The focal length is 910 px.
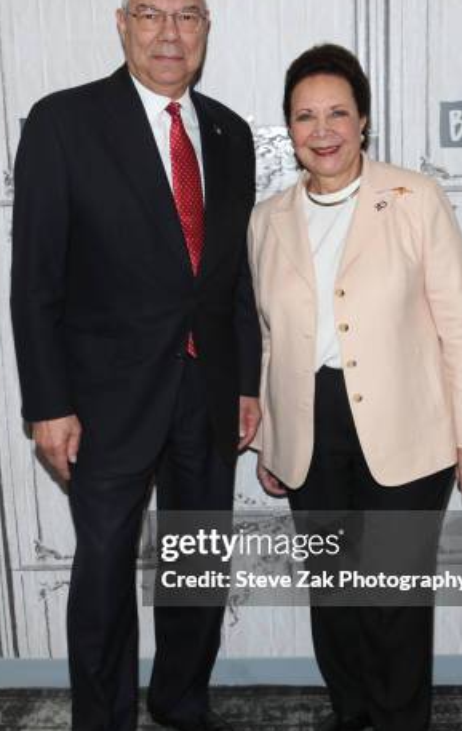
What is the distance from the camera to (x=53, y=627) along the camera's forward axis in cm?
291

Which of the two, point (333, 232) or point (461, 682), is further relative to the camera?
point (461, 682)

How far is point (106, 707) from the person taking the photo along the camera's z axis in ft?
7.08

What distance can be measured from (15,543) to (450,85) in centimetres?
187

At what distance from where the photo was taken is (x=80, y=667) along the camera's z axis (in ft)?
7.06

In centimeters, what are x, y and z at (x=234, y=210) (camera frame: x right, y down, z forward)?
(1, -38, 227)

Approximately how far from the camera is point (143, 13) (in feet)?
6.88

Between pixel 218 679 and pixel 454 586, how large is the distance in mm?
801

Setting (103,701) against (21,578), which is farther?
(21,578)

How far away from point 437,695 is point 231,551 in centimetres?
80

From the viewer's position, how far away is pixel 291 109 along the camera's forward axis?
216 centimetres

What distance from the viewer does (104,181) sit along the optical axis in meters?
2.05

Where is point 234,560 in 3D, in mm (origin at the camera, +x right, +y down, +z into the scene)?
(10, 611, 2847)

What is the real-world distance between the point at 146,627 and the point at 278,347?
3.82 ft

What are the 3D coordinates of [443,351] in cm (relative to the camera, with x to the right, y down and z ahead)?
(50, -3, 215)

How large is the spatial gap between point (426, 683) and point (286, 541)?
2.32 ft

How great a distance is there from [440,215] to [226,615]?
57.4 inches

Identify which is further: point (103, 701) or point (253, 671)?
point (253, 671)

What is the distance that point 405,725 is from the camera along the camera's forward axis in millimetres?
2221

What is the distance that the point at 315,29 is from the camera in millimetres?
2558

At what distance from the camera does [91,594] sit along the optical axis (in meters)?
2.14
